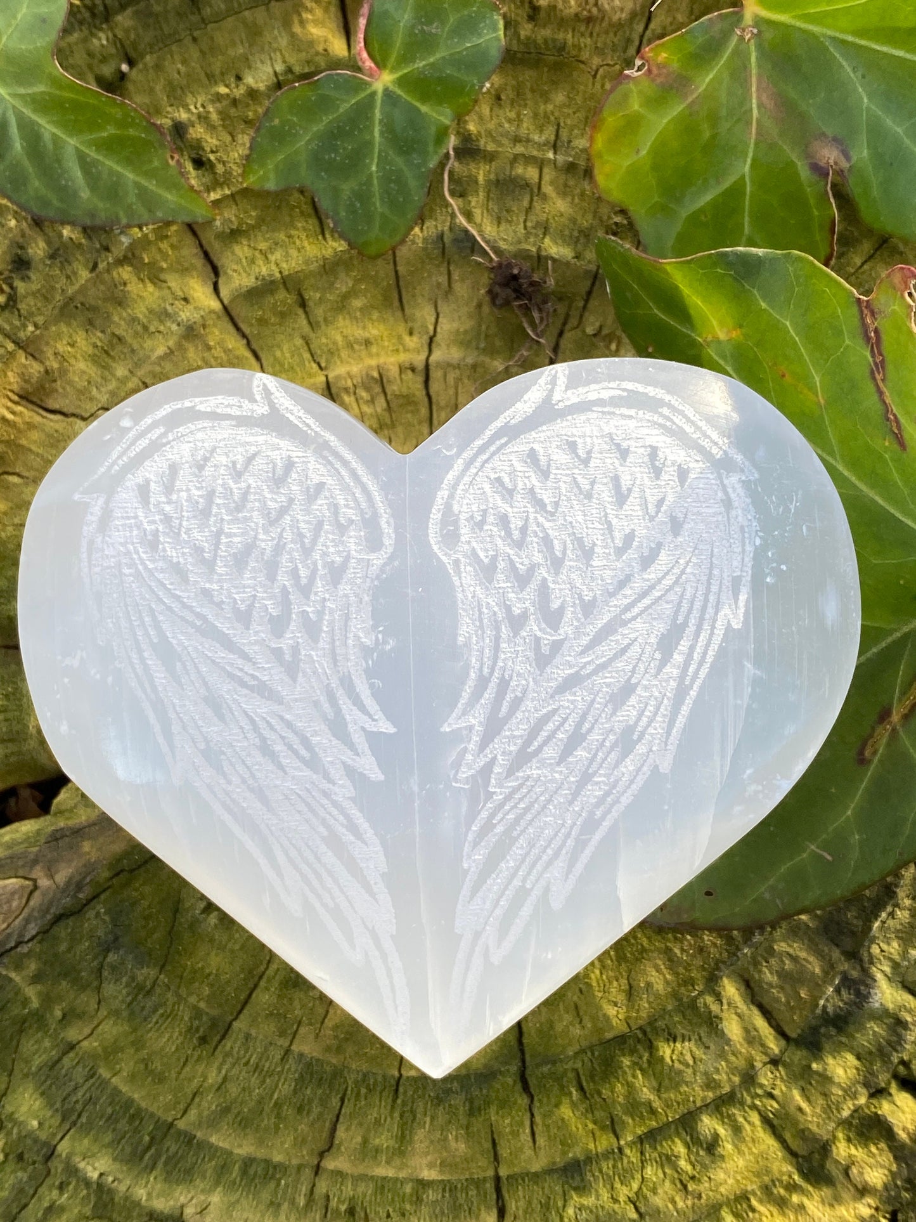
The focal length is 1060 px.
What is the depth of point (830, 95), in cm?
12.9
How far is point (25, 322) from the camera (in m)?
0.134
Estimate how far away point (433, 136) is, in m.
0.128
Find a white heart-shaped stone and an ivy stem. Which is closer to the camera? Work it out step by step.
White heart-shaped stone: pixel (441, 665), depth ≈ 11.2 cm
Ivy stem: pixel (456, 205), depth ≈ 13.8 cm
Compare the depths: 11.2 < 13.8
Closer: white heart-shaped stone
